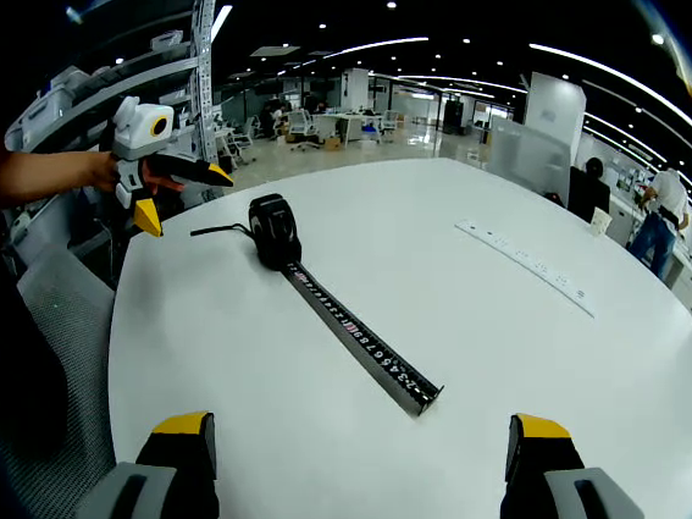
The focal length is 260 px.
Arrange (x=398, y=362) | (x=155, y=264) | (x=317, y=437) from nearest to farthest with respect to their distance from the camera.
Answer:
(x=317, y=437), (x=398, y=362), (x=155, y=264)

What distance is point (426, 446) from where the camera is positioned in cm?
14.7

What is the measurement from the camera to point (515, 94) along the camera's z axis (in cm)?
418.9

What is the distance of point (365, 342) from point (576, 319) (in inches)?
11.81

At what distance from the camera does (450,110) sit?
495.2cm

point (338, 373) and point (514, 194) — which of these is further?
point (514, 194)

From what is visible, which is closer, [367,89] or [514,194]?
[514,194]

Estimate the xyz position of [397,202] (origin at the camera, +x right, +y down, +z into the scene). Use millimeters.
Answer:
(105, -121, 521)

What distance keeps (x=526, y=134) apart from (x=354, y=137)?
423.2cm

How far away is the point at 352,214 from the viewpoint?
0.47m

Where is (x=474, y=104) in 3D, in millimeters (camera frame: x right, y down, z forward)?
(2945, -3850, 4844)

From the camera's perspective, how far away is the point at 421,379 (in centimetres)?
18.2

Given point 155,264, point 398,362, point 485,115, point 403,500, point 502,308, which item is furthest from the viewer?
point 485,115

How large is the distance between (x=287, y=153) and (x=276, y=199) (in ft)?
14.46

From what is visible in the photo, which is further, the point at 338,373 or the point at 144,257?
the point at 144,257

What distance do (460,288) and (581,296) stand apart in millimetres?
231

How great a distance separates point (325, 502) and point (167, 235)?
538mm

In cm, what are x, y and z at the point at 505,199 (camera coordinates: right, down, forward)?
(43.6, -17.9, 60.5)

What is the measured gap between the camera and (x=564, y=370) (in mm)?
183

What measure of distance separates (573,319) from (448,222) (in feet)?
0.91

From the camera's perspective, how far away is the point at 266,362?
8.40 inches

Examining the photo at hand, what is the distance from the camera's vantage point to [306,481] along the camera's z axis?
0.13m

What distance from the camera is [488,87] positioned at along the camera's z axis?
447.3 cm
